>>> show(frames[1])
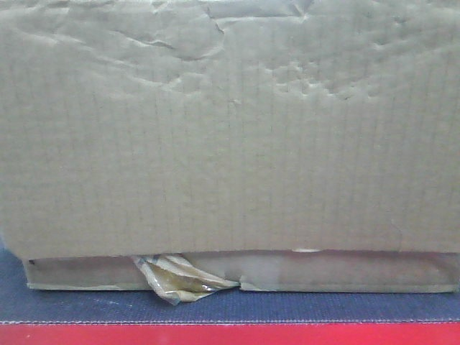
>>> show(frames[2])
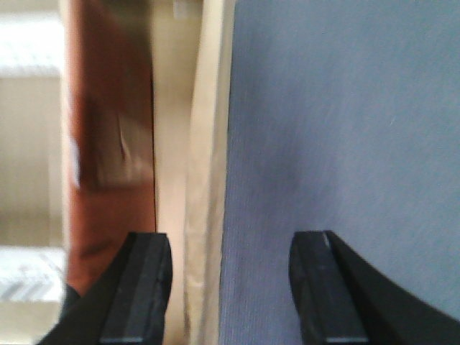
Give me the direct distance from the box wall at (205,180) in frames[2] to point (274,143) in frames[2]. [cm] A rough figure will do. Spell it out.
seventeen centimetres
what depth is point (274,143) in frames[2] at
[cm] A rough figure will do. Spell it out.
twenty-nine centimetres
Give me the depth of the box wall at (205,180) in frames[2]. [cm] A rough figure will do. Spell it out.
thirteen centimetres
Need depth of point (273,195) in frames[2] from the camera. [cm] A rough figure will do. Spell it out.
twenty-nine centimetres
